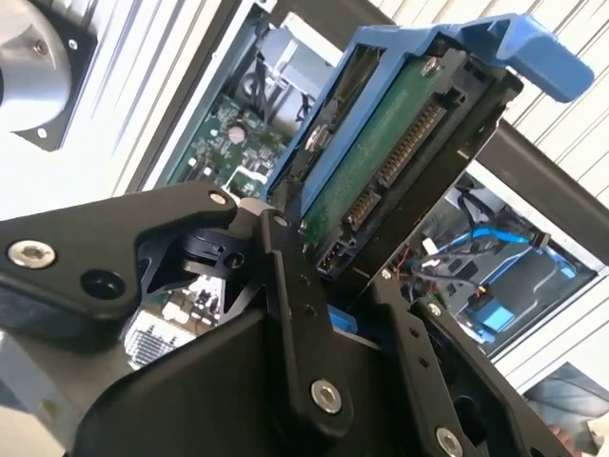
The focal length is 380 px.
Question: Which is closer to where the photo was taken from, the spot at [35, 235] or the disk at [400, 144]? Use a full sentence.
Answer: Comparing the spot at [35, 235] with the disk at [400, 144], the nearer to the camera is the spot at [35, 235].

Question: How far is the spot at [390, 102] from me, looking through this camera? Use a full sentence.
Answer: The distance from the camera to the spot at [390, 102] is 11.9 cm.

Question: Let me know the depth of the spot at [237, 76]. Use a full sentence.
Answer: The depth of the spot at [237, 76] is 44.1 cm.

Question: What's the depth to the spot at [546, 49]? Use a full sentence.
Answer: Measured from the camera, the spot at [546, 49] is 8.1 cm away.

Question: Say the depth of the spot at [39, 282]. Use a full sentence.
Answer: The distance from the camera to the spot at [39, 282] is 6.1 cm.

